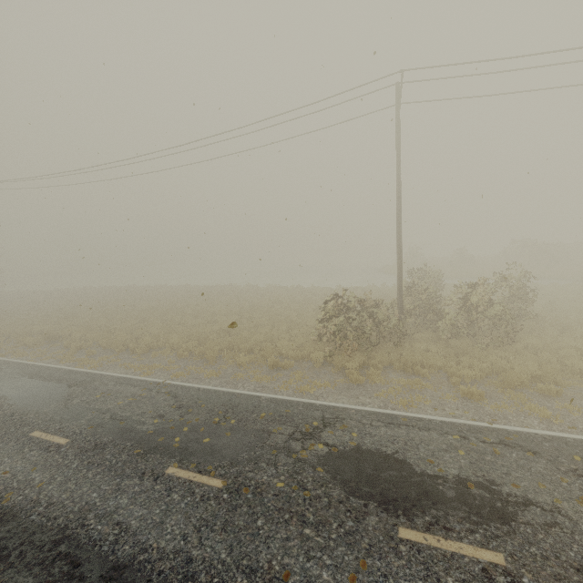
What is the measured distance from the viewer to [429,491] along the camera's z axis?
5.66m

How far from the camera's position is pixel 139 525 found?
5.43 metres

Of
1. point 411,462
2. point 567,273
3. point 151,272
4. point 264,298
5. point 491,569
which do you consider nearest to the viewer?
point 491,569

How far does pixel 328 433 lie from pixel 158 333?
42.7ft

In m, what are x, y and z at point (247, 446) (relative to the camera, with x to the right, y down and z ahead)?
(-1.10, 3.86, 7.25)

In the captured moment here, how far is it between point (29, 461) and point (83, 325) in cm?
1469

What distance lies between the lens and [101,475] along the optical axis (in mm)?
6664

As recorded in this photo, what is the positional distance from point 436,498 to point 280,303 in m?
18.5

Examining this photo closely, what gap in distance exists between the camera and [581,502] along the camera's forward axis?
521 centimetres

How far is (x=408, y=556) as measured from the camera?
4.57 m

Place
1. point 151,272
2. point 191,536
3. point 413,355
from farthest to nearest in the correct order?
point 151,272
point 413,355
point 191,536

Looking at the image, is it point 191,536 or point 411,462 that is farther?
point 411,462

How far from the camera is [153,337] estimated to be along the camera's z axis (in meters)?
17.0

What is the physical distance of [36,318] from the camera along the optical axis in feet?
75.3

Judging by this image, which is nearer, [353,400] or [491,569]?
[491,569]

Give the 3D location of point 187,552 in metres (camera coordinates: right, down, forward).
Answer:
(-1.75, 4.38, 4.89)

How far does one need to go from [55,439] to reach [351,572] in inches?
327

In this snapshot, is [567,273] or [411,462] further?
[567,273]

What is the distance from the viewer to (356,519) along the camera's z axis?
17.1 feet

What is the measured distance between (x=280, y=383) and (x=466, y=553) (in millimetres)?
6994

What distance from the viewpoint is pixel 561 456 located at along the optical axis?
6305 millimetres

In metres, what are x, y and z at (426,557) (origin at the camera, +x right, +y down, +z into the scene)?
(2.10, 4.14, 4.53)

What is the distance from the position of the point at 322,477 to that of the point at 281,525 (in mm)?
1283
